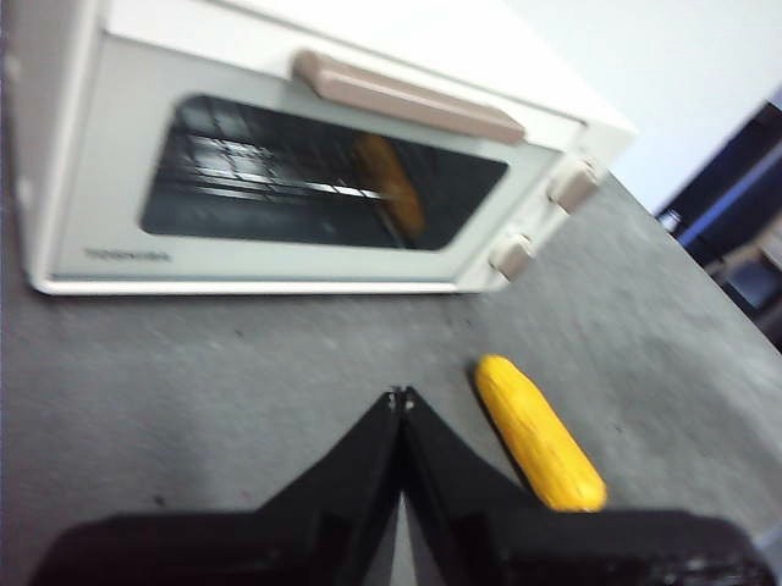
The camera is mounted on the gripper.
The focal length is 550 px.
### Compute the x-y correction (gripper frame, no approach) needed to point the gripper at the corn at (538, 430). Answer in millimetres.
92mm right / 148mm down

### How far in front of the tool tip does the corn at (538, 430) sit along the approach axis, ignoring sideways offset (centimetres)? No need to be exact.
22cm

